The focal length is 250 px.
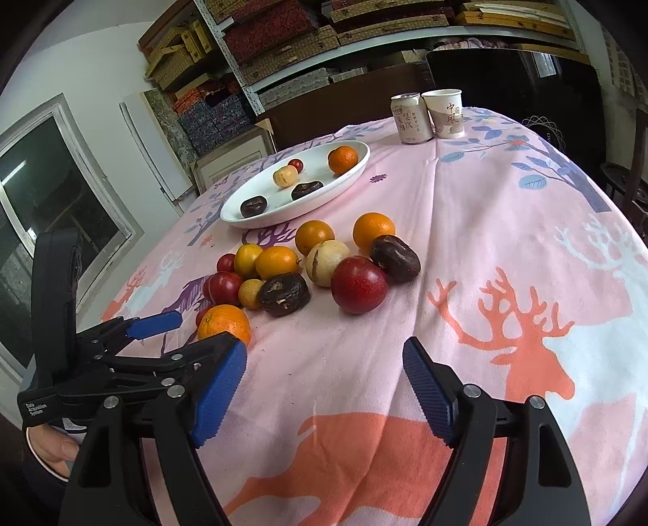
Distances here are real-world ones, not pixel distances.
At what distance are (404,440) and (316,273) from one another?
0.139 meters

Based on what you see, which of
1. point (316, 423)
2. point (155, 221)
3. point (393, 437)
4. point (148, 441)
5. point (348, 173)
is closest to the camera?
point (393, 437)

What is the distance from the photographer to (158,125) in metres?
1.126

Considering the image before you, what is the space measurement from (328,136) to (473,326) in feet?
1.942

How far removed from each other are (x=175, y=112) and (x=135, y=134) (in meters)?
0.371

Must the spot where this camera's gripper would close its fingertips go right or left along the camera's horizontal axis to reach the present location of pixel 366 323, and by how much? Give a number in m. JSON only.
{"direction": "right", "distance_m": 0.027}

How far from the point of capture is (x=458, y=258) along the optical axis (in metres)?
0.174

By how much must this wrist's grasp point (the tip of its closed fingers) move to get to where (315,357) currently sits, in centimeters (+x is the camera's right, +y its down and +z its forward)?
(-0.8, 2.0, 3.8)

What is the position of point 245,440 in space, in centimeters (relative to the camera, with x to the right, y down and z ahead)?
(-5.4, 11.0, 13.4)

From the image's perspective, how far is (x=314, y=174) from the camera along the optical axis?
409 mm

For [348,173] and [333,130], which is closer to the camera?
[348,173]

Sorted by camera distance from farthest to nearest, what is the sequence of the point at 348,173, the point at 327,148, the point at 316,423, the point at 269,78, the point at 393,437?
the point at 269,78, the point at 327,148, the point at 348,173, the point at 316,423, the point at 393,437

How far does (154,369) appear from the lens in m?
0.103

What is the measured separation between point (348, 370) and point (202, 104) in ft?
5.694

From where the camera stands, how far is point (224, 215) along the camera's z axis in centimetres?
36.0

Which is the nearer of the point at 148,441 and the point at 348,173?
the point at 148,441

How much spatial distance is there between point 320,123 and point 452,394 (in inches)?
51.12

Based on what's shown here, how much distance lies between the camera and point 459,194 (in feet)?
0.748

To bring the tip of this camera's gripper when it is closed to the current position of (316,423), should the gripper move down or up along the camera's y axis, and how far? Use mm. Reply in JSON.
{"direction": "down", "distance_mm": 51}

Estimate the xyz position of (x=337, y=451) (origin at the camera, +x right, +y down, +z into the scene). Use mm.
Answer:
(7, 96, 112)

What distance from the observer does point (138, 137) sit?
1.022 meters

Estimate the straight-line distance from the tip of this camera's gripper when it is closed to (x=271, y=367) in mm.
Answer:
68

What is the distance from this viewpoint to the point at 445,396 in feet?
0.226

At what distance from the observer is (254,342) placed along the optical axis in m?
0.199

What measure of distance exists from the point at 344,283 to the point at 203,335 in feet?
0.384

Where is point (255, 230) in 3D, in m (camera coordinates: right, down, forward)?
(-0.100, -0.064, 0.343)

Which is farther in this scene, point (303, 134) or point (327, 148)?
point (303, 134)
